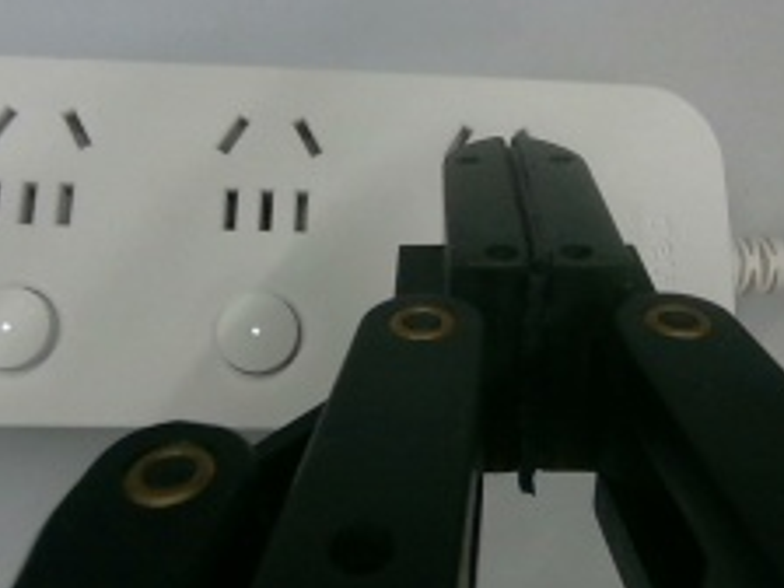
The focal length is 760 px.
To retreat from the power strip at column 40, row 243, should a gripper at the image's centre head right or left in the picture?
right

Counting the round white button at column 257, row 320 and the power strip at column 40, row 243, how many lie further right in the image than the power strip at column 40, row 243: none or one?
one

